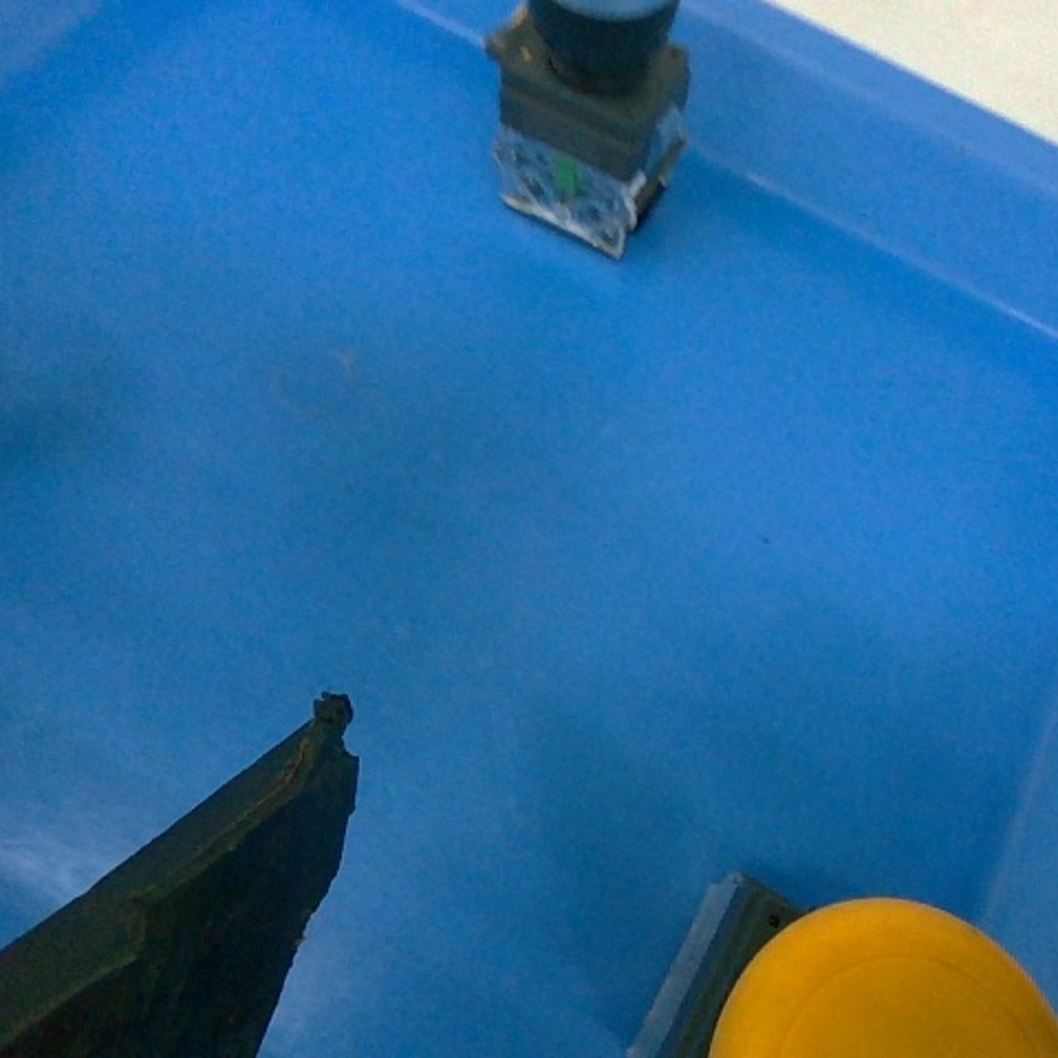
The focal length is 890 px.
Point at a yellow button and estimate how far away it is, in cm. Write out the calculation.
Position in the image: (882, 995)
Opposite edges: (739, 977), (1030, 977)
Apparent size = 1030 - 739 = 291 px
True size ≈ 3.1 cm
Depth = focal length × true size / apparent size = 890 × 3.1 / 291 = 9.5 cm
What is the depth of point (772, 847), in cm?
16.5
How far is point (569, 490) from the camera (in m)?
0.189
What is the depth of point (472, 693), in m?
0.170
